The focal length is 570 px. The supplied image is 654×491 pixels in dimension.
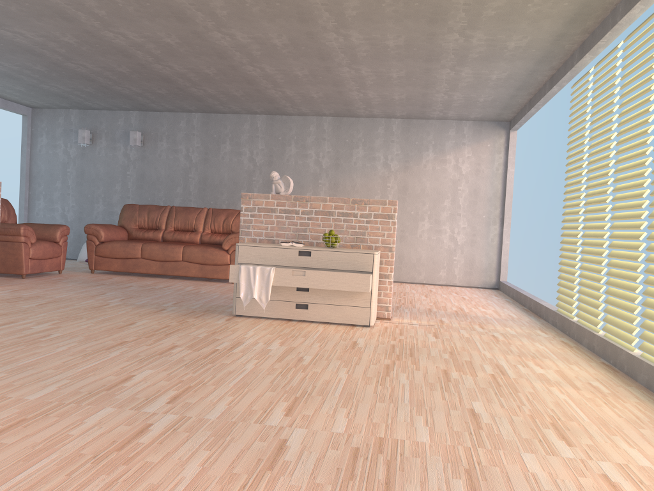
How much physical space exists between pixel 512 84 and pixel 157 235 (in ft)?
16.4

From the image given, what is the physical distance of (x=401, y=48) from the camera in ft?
17.2

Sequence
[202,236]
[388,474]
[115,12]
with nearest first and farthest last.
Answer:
1. [388,474]
2. [115,12]
3. [202,236]

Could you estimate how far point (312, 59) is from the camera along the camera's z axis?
574 centimetres

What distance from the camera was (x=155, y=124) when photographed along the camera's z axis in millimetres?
9093

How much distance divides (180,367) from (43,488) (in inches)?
54.7

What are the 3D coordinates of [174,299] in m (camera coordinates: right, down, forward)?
(-1.49, 0.53, 5.52)

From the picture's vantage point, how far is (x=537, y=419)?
2.50 m

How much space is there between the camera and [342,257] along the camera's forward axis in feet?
15.0

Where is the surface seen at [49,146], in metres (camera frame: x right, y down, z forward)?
(-4.59, -1.64, 9.37)

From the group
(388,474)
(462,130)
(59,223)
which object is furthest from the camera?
(59,223)

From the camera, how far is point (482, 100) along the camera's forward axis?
7050 mm

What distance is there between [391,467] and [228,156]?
7.56 meters

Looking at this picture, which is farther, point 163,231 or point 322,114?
point 322,114

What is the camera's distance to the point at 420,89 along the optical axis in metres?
6.71

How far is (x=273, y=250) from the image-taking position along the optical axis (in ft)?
15.3

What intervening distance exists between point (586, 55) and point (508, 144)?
143 inches

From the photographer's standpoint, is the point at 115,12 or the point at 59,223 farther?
the point at 59,223

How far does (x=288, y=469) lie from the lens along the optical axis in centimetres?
184

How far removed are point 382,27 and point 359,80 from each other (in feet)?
5.69

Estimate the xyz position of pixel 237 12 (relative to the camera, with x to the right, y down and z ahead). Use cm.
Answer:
(-72, -187, 455)

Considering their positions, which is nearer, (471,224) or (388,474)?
(388,474)

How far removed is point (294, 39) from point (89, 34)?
1968 mm
